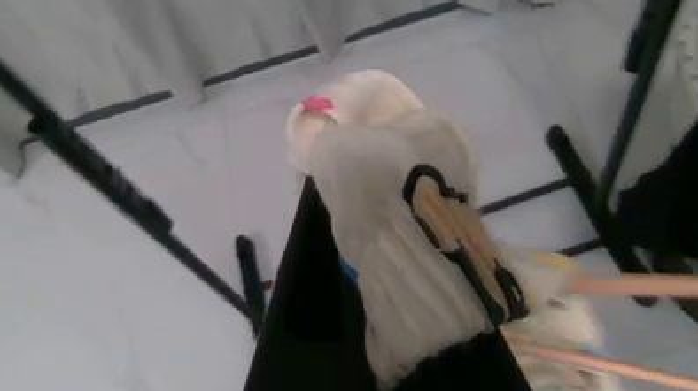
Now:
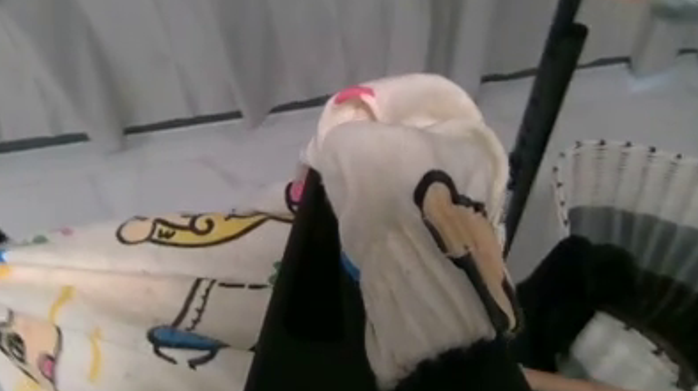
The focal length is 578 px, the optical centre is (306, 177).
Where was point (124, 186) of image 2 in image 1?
[214, 138]
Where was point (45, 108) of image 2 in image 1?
[124, 73]
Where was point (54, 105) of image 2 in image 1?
[133, 68]
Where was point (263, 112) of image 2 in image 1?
[338, 43]
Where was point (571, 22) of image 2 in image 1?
out of view
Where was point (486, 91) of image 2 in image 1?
out of view
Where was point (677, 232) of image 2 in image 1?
out of view
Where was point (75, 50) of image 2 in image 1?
[147, 8]
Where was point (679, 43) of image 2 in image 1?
out of view
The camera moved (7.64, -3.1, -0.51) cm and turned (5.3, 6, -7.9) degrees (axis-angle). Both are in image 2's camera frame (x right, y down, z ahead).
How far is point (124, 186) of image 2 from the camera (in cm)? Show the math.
Match in image 1: (214, 138)
Lens distortion: small
Corrected for the turn = (214, 138) rotated by (-5.3, -6, 7.9) degrees = (154, 174)
Shift in x = 154 - 124 = 30 px
Pixels from centre = 154 - 306 = -152 px
Depth = (focal length × move right - pixels from centre × move ahead) / shift = (578 × 7.64 - (-152) × (-0.51)) / 30 = (4415.92 - 77.52) / 30 = 4338.4 / 30 = 144.6 cm
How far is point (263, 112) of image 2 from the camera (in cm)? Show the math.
Match in image 1: (338, 43)
Lens distortion: small
Corrected for the turn = (338, 43) rotated by (-5.3, -6, 7.9) degrees = (292, 100)
Shift in x = 292 - 263 = 29 px
Pixels from centre = 292 - 306 = -14 px
Depth = (focal length × move right - pixels from centre × move ahead) / shift = (578 × 7.64 - (-14) × (-0.51)) / 29 = (4415.92 - 7.14) / 29 = 4408.78 / 29 = 152.0 cm
